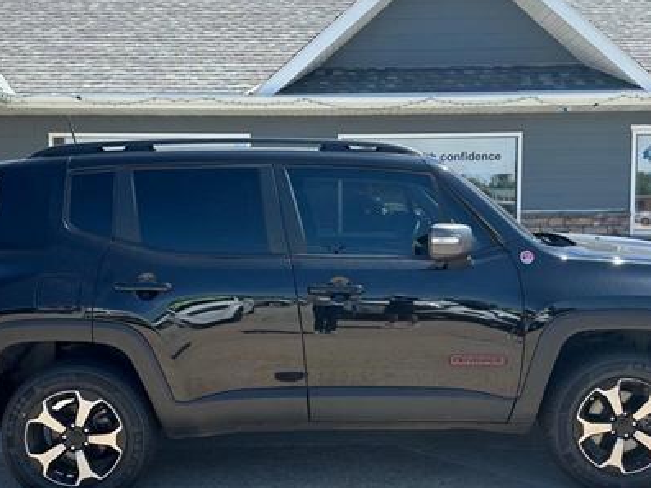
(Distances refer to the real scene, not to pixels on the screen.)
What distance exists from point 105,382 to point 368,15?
312 inches

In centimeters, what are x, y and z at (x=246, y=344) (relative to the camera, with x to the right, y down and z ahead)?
(-42, 53, 381)

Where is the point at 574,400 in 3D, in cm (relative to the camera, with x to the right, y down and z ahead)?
(134, 84, 385)

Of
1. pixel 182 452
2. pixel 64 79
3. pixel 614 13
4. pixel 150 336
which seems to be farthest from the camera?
pixel 614 13

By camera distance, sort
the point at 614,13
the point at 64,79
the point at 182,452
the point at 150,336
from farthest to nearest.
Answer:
1. the point at 614,13
2. the point at 64,79
3. the point at 182,452
4. the point at 150,336

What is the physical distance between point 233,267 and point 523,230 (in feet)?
5.29

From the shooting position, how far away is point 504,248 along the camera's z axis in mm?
3895

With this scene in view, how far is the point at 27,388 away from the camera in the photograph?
12.6 feet

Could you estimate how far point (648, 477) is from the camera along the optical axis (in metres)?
3.88

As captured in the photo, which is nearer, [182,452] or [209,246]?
[209,246]

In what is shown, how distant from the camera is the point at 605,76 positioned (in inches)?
406

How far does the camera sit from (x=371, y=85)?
400 inches

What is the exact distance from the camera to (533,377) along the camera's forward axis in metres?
3.82

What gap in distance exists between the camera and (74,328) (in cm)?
379

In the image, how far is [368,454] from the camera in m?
4.55

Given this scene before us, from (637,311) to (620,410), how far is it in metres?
0.55

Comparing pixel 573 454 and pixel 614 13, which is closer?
pixel 573 454

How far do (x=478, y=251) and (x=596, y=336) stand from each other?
0.85 metres

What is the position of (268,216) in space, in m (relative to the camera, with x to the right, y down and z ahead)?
(-0.31, -0.15, 3.94)

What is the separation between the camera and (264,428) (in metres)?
3.93

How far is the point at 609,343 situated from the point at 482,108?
654cm

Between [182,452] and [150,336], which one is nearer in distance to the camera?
[150,336]

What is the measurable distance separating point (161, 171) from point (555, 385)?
8.09 feet
